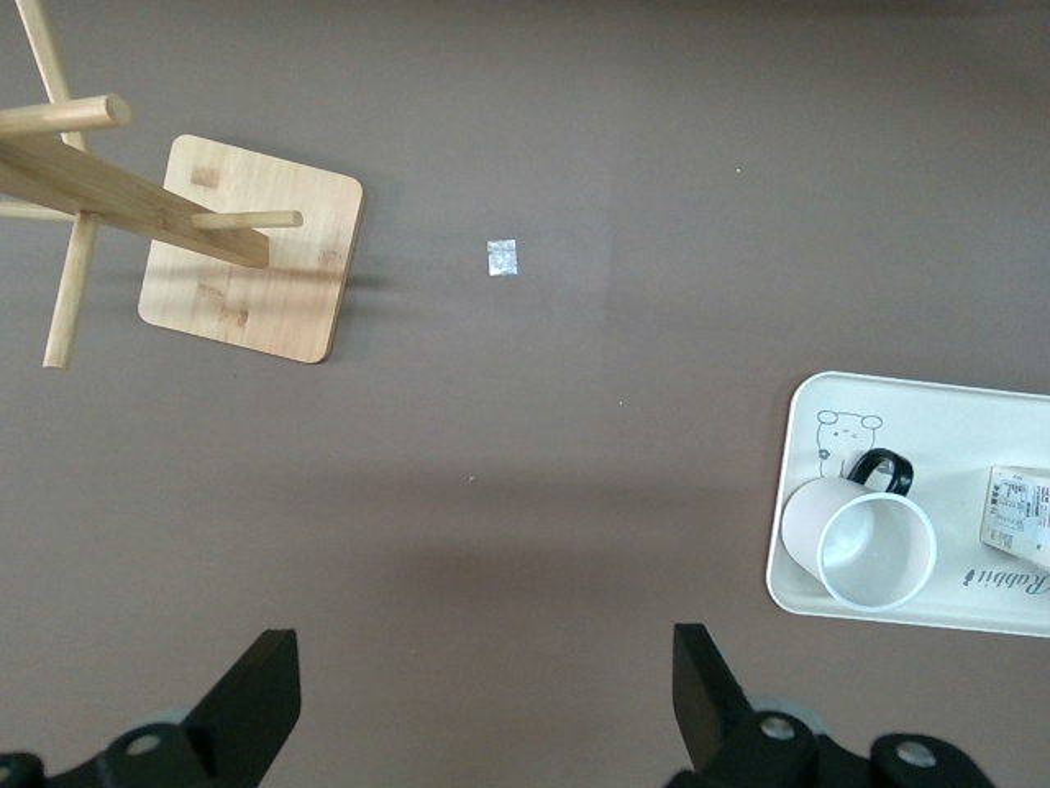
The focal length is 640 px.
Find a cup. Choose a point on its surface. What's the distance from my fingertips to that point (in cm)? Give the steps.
Where the fingertips would meet: at (490, 641), depth ~ 16.4 cm
Cup: at (862, 540), depth ~ 57.7 cm
Ahead = object depth - fingertip depth = 57.7 - 16.4 = 41.3 cm
Right of the fingertips ~ 31.3 cm
Down from the fingertips ~ 6.5 cm
Straight-line distance = sqrt(ahead**2 + right**2 + down**2) = sqrt(41.3**2 + 31.3**2 + 6.5**2) = 52.2 cm
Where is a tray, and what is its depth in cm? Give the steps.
Pixel: (957, 430)
Edge pixels: (906, 622), (928, 383)
Size in pixels = sqrt((928 - 906)**2 + (622 - 383)**2) = 240 px
True size ~ 22.1 cm
Depth = focal length * true size / size in pixels = 640 * 22.1 / 240 = 58.9 cm
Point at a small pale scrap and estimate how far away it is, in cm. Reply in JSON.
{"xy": [501, 250], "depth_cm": 54.7}
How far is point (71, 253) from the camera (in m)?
0.310
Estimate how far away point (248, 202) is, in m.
0.530
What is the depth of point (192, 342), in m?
0.545
